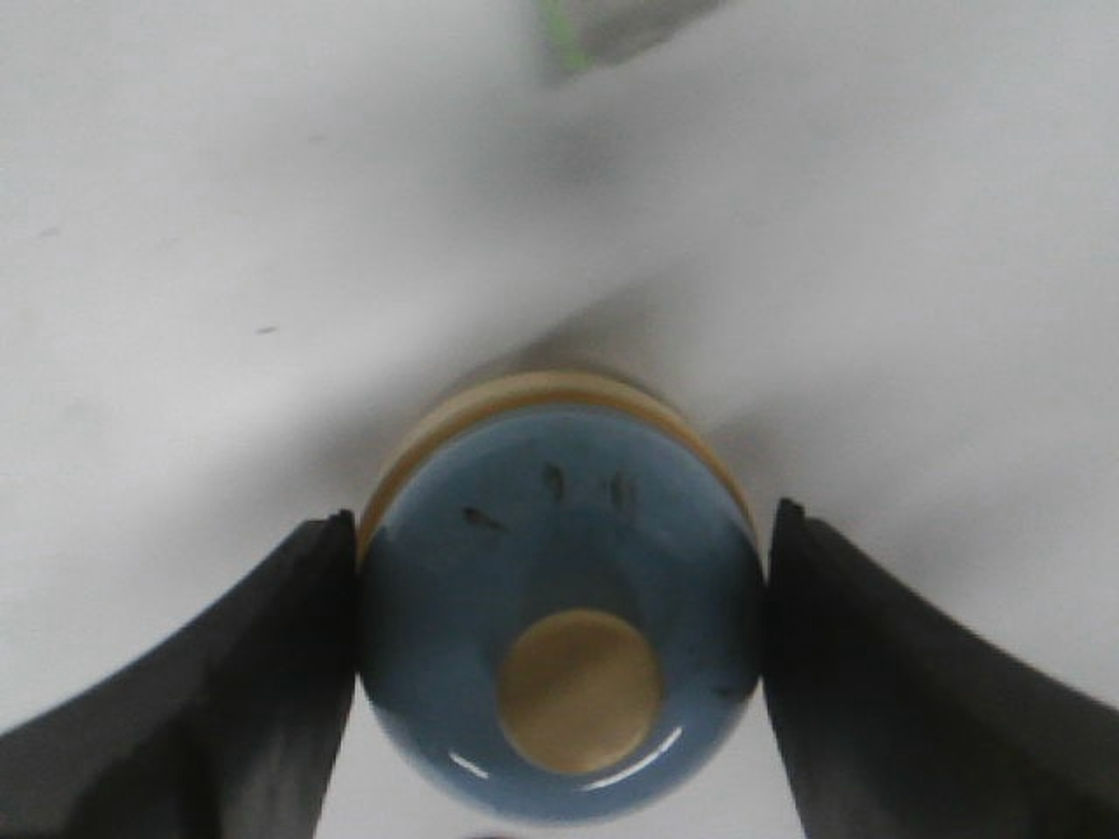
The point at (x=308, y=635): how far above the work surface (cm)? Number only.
6.0
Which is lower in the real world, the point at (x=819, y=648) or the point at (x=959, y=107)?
point at (x=959, y=107)
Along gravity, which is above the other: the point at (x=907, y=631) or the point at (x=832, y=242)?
point at (x=907, y=631)
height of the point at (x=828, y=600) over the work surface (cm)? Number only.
6.3
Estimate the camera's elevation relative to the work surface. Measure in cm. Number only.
15.5
